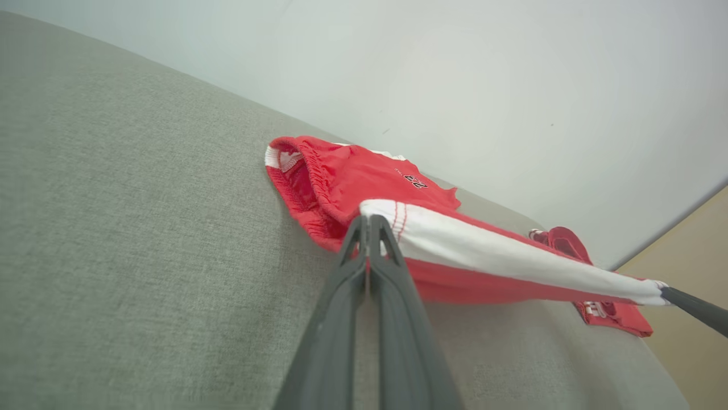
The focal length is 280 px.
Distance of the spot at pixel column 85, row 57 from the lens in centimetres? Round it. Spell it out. Twenty-seven centimetres
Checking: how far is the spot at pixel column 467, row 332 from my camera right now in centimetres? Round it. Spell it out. Twenty-four centimetres
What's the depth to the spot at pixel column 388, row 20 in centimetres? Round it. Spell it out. Forty-nine centimetres
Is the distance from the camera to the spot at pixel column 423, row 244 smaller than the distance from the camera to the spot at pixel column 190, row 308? Yes
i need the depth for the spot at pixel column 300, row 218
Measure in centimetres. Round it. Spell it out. Twenty-one centimetres
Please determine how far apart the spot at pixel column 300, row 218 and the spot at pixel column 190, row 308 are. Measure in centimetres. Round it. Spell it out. Nine centimetres
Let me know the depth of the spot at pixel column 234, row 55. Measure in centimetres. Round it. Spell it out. Forty-eight centimetres
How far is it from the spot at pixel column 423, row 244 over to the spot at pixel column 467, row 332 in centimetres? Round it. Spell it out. Seventeen centimetres
